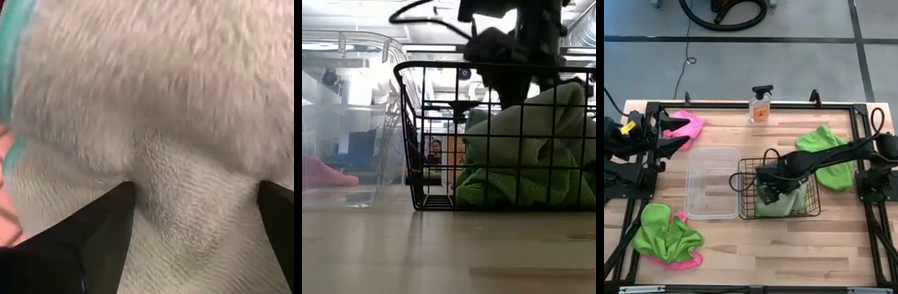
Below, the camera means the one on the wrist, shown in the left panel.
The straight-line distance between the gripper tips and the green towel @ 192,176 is 1.0 cm.
